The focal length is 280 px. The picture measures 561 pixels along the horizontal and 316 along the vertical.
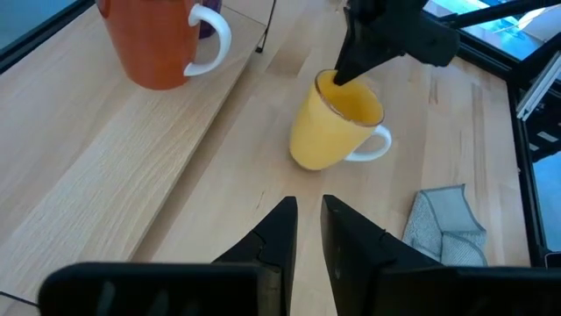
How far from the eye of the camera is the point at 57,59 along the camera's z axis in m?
0.301

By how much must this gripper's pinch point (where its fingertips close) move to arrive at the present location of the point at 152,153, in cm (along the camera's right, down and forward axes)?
(-14.0, -2.7, 17.2)

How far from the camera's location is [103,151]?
0.881 ft

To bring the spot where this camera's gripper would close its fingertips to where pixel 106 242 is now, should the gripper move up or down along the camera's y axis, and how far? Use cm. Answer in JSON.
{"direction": "down", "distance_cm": 4.9}

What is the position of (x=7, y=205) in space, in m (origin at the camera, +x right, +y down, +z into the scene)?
(-0.222, 0.036, 0.226)

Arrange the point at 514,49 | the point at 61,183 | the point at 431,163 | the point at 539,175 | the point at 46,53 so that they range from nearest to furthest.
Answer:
the point at 61,183
the point at 46,53
the point at 431,163
the point at 539,175
the point at 514,49

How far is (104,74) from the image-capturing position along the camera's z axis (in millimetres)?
309

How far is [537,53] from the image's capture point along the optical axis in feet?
1.934

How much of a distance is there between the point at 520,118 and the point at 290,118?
20.27 inches

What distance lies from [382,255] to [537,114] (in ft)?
2.840

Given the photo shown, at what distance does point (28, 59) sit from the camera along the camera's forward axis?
0.957ft

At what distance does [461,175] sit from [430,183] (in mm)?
71

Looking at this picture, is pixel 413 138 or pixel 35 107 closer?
pixel 35 107

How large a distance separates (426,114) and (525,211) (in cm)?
22.4

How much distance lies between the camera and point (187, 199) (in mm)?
313

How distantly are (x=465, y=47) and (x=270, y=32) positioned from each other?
45.1cm

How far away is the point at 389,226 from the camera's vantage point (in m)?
0.373

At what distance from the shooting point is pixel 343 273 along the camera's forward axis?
7.8 cm

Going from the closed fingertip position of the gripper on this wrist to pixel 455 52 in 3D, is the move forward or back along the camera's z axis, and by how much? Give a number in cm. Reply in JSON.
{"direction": "forward", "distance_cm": 12.5}

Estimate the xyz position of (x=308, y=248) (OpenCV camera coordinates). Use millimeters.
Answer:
(29, 101, 326)

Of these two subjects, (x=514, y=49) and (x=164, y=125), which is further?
(x=514, y=49)

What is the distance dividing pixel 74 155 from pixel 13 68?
12.1cm

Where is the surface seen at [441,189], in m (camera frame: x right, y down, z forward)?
(0.238, 0.042, 0.424)

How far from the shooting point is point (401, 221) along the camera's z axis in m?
0.380

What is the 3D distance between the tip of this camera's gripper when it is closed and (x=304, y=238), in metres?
0.234

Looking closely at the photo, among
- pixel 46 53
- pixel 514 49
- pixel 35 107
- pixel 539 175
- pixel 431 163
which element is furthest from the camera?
pixel 514 49

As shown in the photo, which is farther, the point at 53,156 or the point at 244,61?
the point at 244,61
